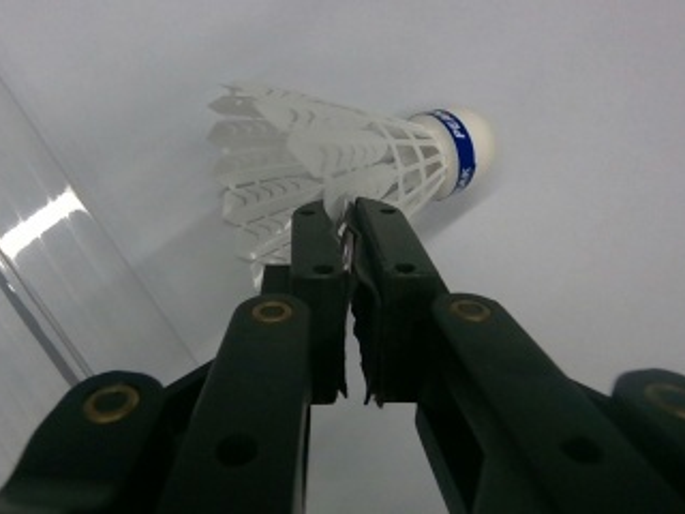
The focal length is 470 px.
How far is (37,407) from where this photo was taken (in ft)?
0.439

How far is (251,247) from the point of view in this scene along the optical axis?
0.139 meters

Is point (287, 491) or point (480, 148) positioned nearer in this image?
point (287, 491)

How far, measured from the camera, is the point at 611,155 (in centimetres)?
16.5

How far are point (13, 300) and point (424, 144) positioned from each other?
129 millimetres

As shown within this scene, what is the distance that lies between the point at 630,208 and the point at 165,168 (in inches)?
6.13

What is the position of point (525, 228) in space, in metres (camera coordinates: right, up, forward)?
(0.060, 0.010, 0.159)

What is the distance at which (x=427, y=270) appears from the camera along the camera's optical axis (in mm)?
85

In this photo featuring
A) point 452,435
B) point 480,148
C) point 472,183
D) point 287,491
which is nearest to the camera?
point 287,491

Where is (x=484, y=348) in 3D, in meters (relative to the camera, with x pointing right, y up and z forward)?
(0.021, -0.013, 0.070)

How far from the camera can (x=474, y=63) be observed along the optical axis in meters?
0.161

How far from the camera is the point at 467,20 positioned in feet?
0.533

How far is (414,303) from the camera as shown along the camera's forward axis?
8.4cm

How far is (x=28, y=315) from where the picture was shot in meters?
0.135

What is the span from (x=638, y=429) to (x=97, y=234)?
142mm

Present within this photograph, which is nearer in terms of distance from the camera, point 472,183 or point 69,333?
point 69,333

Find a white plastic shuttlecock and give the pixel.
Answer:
(339, 161)

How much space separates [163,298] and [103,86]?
0.071 meters
